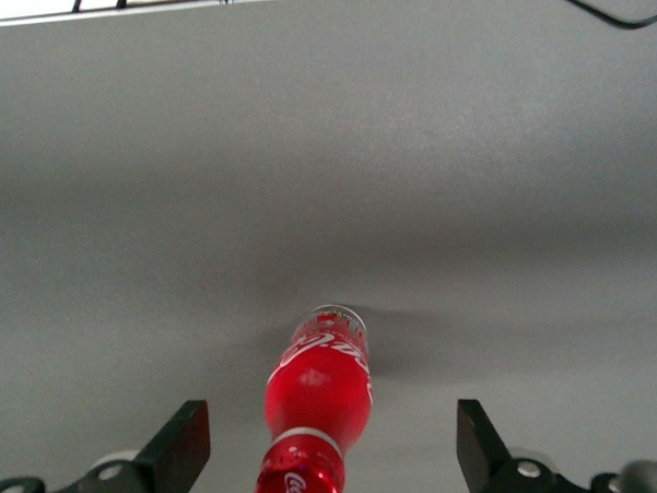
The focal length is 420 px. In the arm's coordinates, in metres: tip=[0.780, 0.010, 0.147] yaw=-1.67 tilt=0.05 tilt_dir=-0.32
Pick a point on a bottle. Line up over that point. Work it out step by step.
Bottle: pixel (319, 387)
Going straight down, the gripper lands at: (328, 407)
Gap right in the image: about -0.004 m
Gap up in the image: about 0.004 m
Image right, in the arm's axes = (cos(yaw), sin(yaw)) = (cos(-1.67), sin(-1.67)) = (-0.099, -0.995)
Image up, in the arm's axes = (-sin(yaw), cos(yaw)) = (0.995, -0.099)
Move = gap right * image right + gap up * image up = -0.004 * (-0.099, -0.995) + 0.004 * (0.995, -0.099) = (0.004, 0.004) m
Goal = tip + move = (0.780, 0.010) + (0.004, 0.004) = (0.784, 0.014) m
Length of the move = sqrt(0.004^2 + 0.004^2) = 0.006 m
Lined up to begin with (within 0.02 m)? 0.006 < 0.02, so yes
